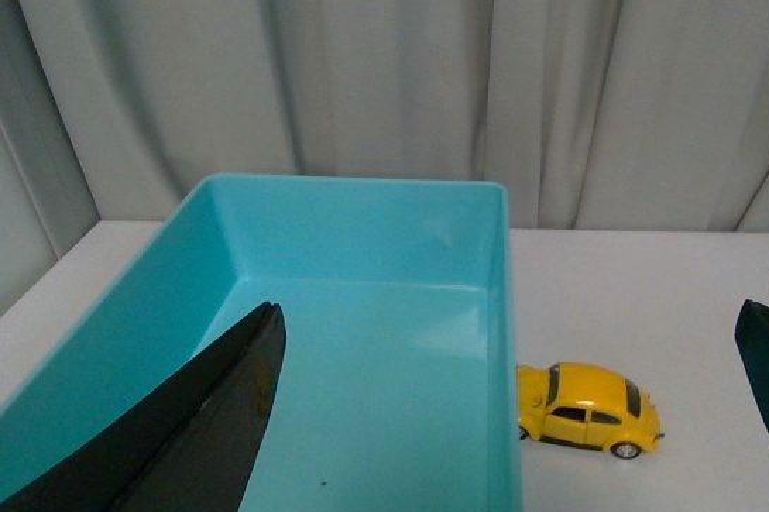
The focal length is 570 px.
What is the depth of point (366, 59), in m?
0.455
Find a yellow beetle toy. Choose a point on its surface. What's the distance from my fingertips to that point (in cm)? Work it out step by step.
Where the fingertips would meet: at (500, 307), depth ~ 10.2 cm
Yellow beetle toy: at (586, 408), depth ~ 33.9 cm
Ahead = object depth - fingertip depth = 33.9 - 10.2 = 23.7 cm
Right of the fingertips ~ 7.3 cm
Down from the fingertips ~ 11.1 cm
Distance = sqrt(ahead**2 + right**2 + down**2) = sqrt(23.7**2 + 7.3**2 + 11.1**2) = 27.2 cm
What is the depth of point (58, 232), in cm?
50.8
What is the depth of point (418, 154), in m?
0.512
